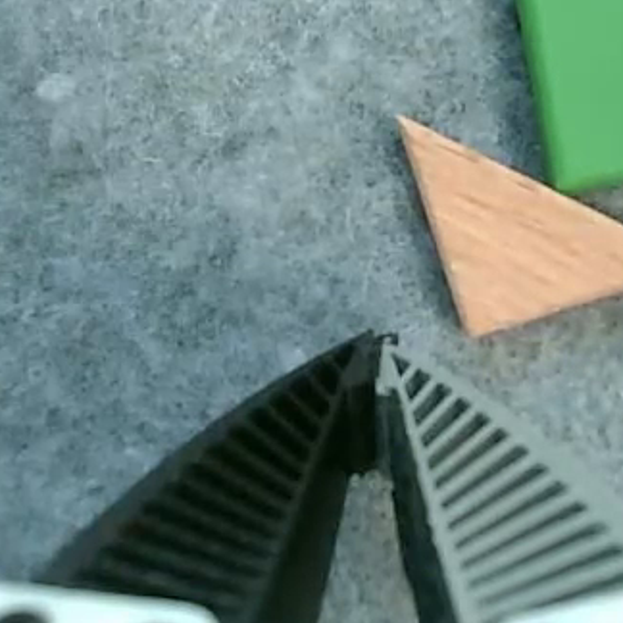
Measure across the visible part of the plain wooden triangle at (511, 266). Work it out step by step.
True span ~ 2.4 cm
Endpoints: (477, 336), (549, 189)
Apparent span = sqrt((549 - 477)**2 + (336 - 189)**2) = 164 px
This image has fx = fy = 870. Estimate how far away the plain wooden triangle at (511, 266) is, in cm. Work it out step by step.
Depth = focal length * true span / apparent span = 870 * 2.4 / 164 = 12.7 cm
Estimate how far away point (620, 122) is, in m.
0.126
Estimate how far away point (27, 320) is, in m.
0.138
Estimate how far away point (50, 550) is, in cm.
13.6
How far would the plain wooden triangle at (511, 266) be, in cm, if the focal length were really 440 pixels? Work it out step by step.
Depth = focal length * true span / apparent span = 440 * 2.4 / 164 = 6.4 cm
